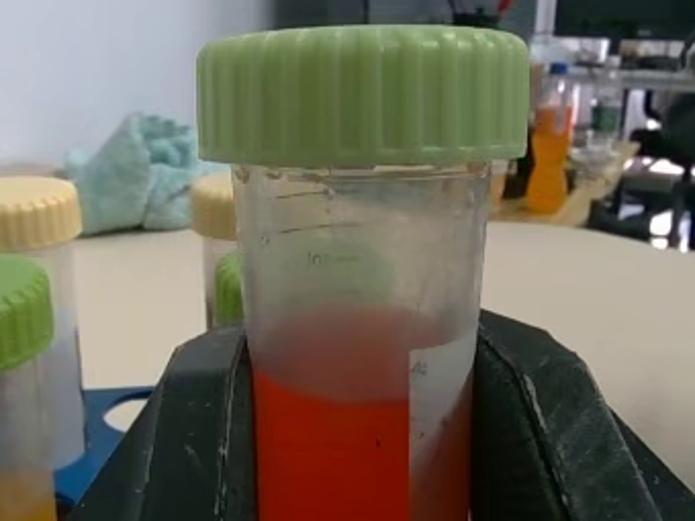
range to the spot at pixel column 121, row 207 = 58 cm
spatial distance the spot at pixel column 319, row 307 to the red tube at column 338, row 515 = 2 cm
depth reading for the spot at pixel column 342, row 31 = 7 cm
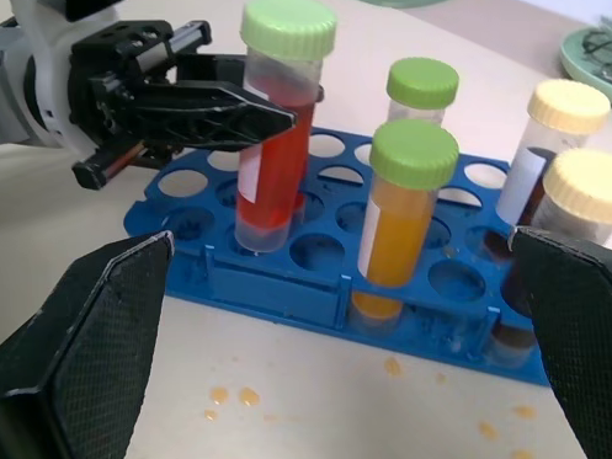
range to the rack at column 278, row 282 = 25 cm
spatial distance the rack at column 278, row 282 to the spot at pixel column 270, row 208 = 4 cm
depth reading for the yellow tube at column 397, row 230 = 22 cm
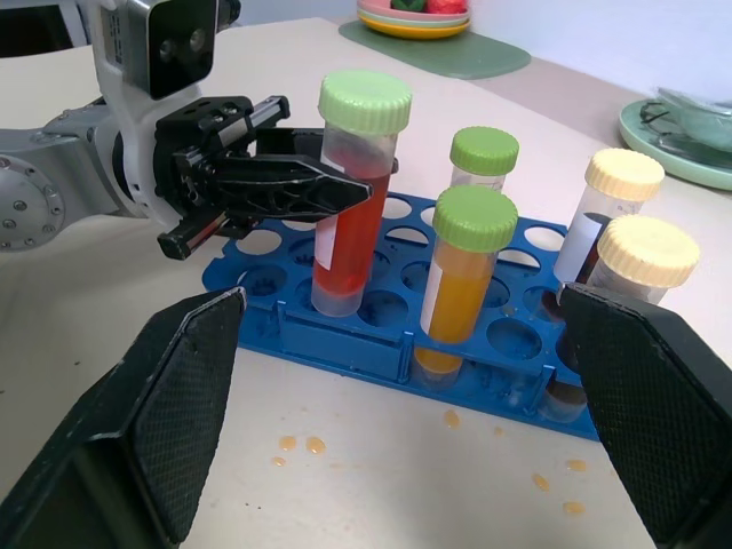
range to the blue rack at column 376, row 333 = 24 cm
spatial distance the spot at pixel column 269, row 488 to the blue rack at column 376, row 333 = 9 cm
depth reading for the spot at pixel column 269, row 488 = 22 cm
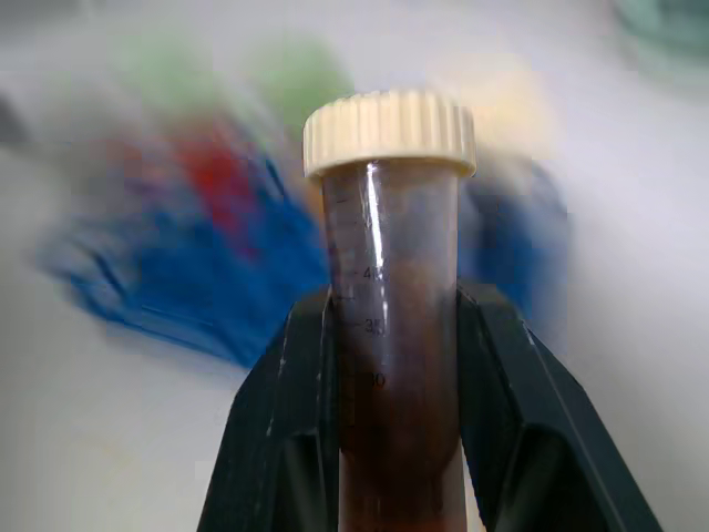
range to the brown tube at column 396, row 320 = 8 cm
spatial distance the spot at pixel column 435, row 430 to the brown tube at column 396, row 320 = 2 cm
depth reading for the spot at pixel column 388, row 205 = 8 cm
